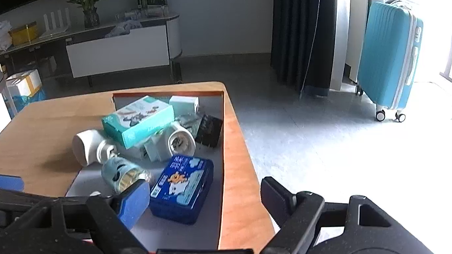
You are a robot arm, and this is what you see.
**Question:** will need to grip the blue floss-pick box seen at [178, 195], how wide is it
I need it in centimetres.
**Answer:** The blue floss-pick box seen at [178, 195]: about 5.9 cm.

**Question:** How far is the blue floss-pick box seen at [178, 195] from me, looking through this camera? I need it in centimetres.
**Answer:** Maybe 26.4 cm.

